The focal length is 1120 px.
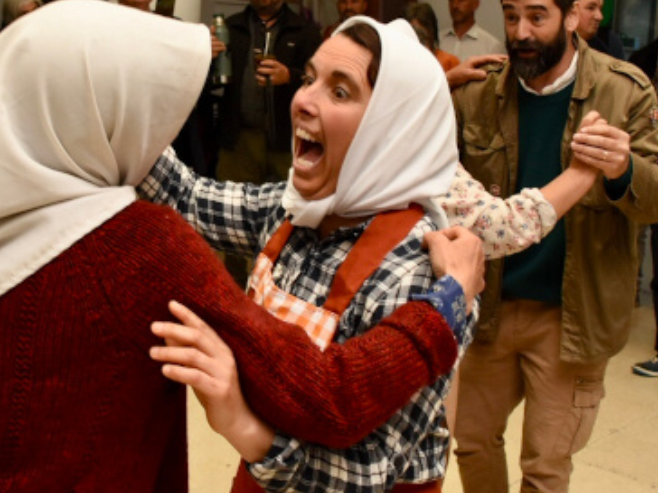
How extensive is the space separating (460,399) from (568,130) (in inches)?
32.9

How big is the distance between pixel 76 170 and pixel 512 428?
152 inches

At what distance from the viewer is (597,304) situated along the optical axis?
3.05 meters

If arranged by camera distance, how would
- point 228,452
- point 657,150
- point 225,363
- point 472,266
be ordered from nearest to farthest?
point 225,363, point 472,266, point 657,150, point 228,452

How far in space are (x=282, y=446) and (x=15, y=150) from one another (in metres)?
0.52

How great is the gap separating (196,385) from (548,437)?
206 cm

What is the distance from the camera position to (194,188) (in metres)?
2.09

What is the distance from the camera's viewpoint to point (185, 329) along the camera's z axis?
1.30m

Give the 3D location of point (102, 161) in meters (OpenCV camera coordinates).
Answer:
(-0.28, -0.10, 1.35)

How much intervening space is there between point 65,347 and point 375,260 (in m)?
0.62

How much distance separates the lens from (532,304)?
3146 mm

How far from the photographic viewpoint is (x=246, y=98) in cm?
617

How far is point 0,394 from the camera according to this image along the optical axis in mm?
1340

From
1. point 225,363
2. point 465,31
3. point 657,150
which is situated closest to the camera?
point 225,363

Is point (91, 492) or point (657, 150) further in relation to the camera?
point (657, 150)

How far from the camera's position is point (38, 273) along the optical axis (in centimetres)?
132

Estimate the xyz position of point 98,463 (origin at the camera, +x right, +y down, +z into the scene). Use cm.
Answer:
(-28, 27, 138)

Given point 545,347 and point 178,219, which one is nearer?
point 178,219

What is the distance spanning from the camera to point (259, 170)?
20.5 ft

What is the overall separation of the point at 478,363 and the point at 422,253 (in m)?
1.51

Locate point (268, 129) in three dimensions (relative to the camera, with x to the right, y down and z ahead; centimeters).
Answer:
(-33, -64, 606)

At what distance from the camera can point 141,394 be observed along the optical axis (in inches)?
54.2
